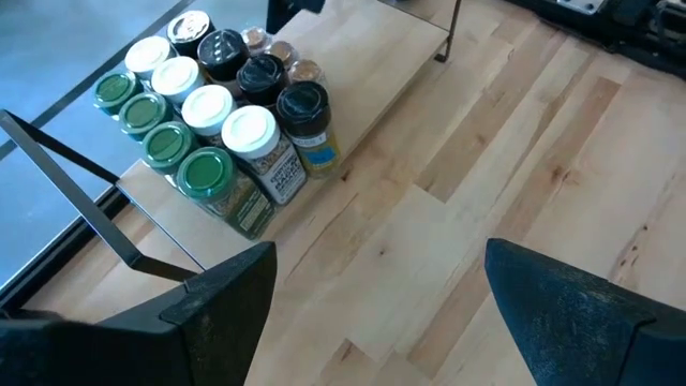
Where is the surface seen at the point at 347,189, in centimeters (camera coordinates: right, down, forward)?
(0.3, -0.8, 41.4)

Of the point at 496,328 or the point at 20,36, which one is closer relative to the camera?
the point at 496,328

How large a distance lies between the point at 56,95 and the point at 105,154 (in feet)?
1.629

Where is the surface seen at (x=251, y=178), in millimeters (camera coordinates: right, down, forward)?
(-82, -15, 304)

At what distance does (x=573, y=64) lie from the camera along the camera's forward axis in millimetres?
458

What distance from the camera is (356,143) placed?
0.391 metres

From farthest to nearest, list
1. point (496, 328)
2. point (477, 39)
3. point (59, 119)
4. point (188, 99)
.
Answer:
point (59, 119) → point (477, 39) → point (496, 328) → point (188, 99)

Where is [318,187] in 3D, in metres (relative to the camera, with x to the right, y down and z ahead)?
(-0.029, -0.010, 0.378)

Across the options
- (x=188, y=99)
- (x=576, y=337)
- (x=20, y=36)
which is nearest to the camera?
(x=576, y=337)

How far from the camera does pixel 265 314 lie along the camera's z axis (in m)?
0.097

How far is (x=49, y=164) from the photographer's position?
25.0cm

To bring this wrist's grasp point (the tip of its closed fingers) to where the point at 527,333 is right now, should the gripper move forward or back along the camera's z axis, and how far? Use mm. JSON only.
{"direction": "back", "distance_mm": 24}

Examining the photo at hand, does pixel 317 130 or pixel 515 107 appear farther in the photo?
pixel 515 107

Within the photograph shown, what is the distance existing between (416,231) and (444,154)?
104 millimetres

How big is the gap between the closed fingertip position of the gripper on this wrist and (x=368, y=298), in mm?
267

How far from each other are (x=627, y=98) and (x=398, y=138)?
0.956ft

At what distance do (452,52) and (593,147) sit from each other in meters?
0.219

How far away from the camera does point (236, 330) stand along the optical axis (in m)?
0.079

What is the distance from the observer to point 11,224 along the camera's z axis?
1385 mm

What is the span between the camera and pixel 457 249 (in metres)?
0.373

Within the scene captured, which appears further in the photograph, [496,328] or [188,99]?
[496,328]

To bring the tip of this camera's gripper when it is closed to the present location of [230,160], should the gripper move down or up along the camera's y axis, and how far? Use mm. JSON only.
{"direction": "up", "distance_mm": 46}

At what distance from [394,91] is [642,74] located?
32.6cm

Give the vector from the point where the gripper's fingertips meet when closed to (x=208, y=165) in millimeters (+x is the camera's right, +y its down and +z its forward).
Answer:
(-114, -42, 154)

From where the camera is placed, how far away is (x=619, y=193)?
1.244 ft

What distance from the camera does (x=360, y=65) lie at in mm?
433

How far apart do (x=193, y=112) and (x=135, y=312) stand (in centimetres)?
25.8
